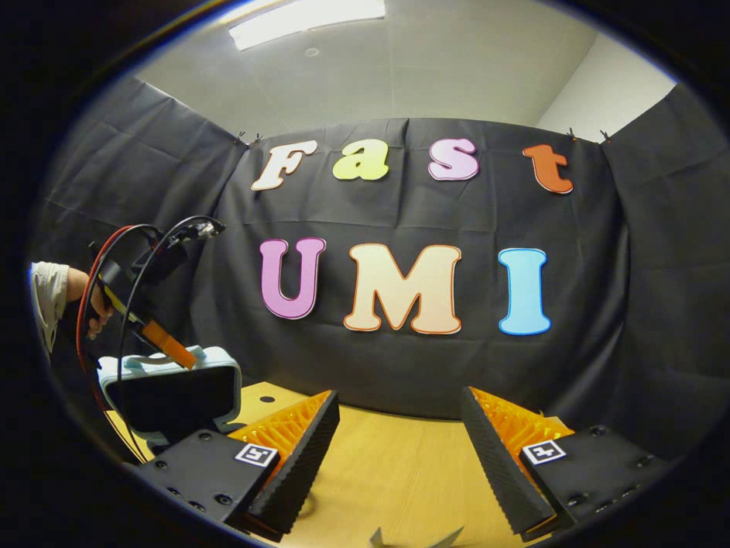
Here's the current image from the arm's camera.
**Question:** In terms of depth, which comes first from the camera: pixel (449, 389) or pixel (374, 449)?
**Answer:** Pixel (374, 449).

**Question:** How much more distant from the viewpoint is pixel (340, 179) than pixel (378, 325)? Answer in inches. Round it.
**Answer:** Approximately 7 inches.

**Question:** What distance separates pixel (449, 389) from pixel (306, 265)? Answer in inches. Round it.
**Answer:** Approximately 26 inches.

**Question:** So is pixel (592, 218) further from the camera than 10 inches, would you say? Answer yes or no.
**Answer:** Yes.

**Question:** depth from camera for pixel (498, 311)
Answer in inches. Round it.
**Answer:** Approximately 26 inches.

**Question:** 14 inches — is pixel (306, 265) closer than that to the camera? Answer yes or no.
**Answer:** No.

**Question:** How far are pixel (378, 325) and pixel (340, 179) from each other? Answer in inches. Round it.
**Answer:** Approximately 25 inches.

